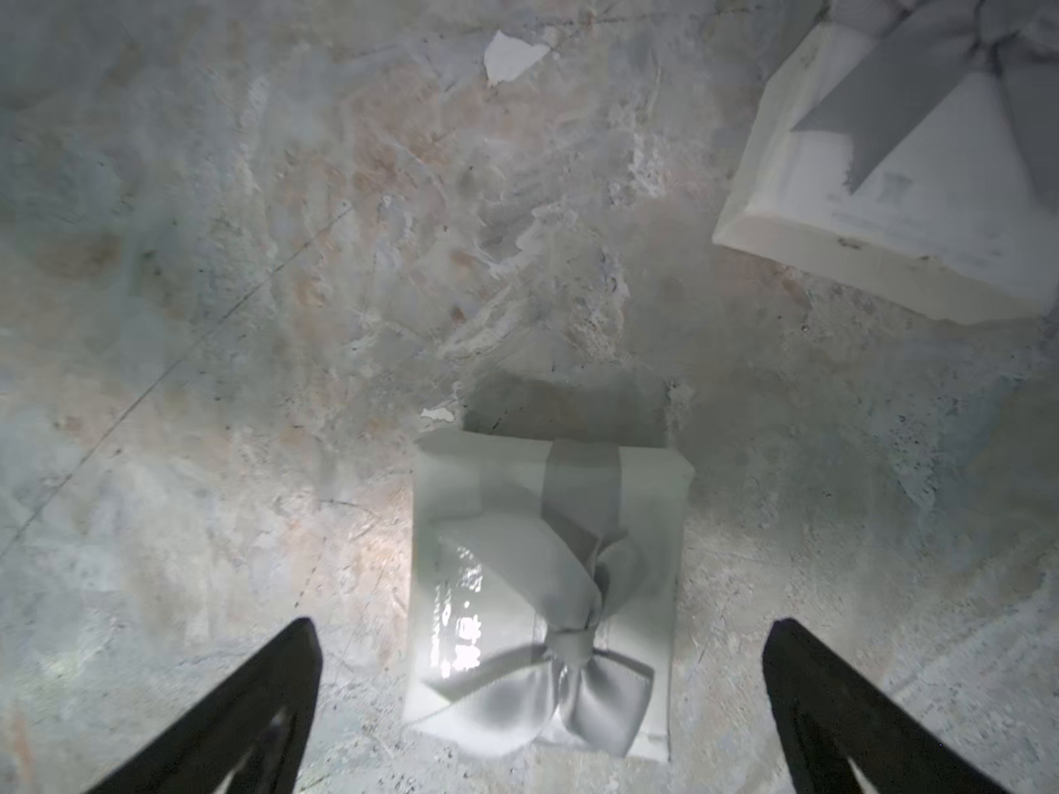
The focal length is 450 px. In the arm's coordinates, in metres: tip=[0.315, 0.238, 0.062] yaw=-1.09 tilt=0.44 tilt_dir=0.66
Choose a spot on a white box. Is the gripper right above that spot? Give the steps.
White box: pixel (944, 238)
Going straight down, the gripper lands at: (540, 626)
Offset right in the picture ≈ 0.094 m
Offset up in the picture ≈ 0.085 m
Picture right, in the arm's axes = (cos(yaw), sin(yaw)) = (cos(-1.09), sin(-1.09)) = (0.462, -0.887)
Picture up, in the arm's axes = (-sin(yaw), cos(yaw)) = (0.887, 0.462)
Move = offset right * picture right + offset up * picture up = 0.094 * (0.462, -0.887) + 0.085 * (0.887, 0.462) = (0.119, -0.044) m
New position = tip + move = (0.315, 0.238) + (0.119, -0.044) = (0.434, 0.194) m
Length of the move = sqrt(0.119^2 + (-0.044)^2) = 0.127 m
Lined up (within 0.02 m)? 0.127 >= 0.02, so no
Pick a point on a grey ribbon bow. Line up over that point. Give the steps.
Grey ribbon bow: pixel (1033, 42)
Going straight down, the gripper lands at: (540, 626)
Offset right in the picture ≈ 0.110 m
Offset up in the picture ≈ 0.126 m
Picture right, in the arm's axes = (cos(yaw), sin(yaw)) = (cos(-1.09), sin(-1.09)) = (0.462, -0.887)
Picture up, in the arm's axes = (-sin(yaw), cos(yaw)) = (0.887, 0.462)
Move = offset right * picture right + offset up * picture up = 0.110 * (0.462, -0.887) + 0.126 * (0.887, 0.462) = (0.163, -0.039) m
New position = tip + move = (0.315, 0.238) + (0.163, -0.039) = (0.478, 0.199) m
Length of the move = sqrt(0.163^2 + (-0.039)^2) = 0.168 m
Lined up already (within 0.02 m)? 0.168 >= 0.02, so no
